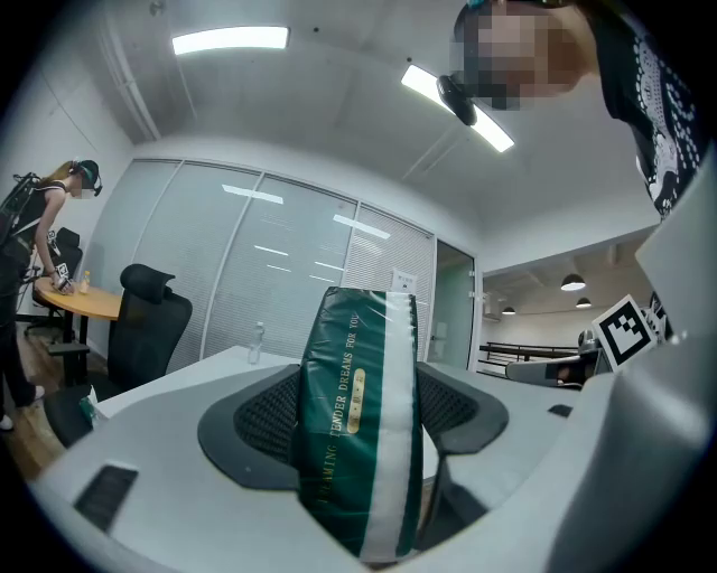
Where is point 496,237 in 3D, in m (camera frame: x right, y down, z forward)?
(2.285, -0.774, 2.253)

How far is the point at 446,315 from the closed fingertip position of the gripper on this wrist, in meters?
2.37

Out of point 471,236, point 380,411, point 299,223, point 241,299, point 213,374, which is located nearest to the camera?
point 380,411

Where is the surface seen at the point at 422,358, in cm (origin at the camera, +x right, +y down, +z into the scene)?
(74.2, 83.8, 175.1)

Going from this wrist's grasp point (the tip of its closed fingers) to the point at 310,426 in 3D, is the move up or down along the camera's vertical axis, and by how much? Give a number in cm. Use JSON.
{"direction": "down", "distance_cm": 1.8}

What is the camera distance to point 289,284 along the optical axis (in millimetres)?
1425

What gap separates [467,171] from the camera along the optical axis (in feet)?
7.44

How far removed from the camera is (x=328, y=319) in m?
0.10

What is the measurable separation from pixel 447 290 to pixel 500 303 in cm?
315.9

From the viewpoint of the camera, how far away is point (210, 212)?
1256 mm

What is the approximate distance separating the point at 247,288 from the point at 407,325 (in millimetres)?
1542

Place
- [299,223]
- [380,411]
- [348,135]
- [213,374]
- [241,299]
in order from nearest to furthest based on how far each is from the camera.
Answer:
[380,411] < [213,374] < [241,299] < [299,223] < [348,135]

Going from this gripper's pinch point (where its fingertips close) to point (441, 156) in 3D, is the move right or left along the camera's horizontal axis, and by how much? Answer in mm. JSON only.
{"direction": "right", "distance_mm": 1036}

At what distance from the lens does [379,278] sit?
1.73 metres

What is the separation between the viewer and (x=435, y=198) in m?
2.25

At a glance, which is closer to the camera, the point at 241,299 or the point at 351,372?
the point at 351,372

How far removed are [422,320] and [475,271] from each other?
4.477 feet

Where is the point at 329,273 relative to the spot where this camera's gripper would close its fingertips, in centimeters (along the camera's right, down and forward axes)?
(-26.3, -15.9, 145.0)

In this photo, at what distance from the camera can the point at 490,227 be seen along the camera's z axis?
2.41 meters

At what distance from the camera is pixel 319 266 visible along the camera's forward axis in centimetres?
154.0

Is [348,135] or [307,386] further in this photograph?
[348,135]

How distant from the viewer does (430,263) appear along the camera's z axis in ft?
6.60

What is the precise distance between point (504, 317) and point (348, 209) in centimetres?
501.0

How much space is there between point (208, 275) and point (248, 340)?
26.27 inches

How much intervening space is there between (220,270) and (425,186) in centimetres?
276.4

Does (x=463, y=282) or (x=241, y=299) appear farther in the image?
(x=463, y=282)

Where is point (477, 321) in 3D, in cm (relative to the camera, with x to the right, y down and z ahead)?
(178.6, 54.9, 216.7)
